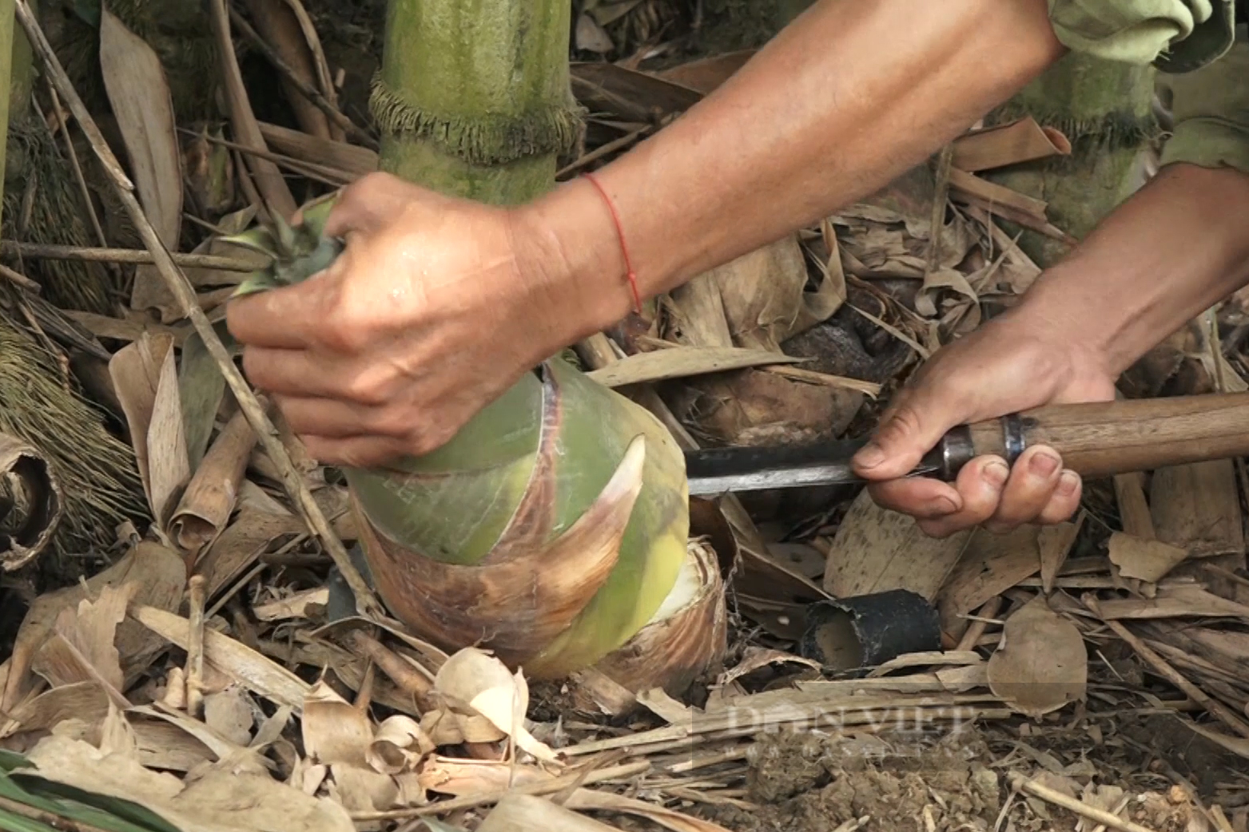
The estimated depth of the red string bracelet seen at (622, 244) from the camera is 0.926 meters.
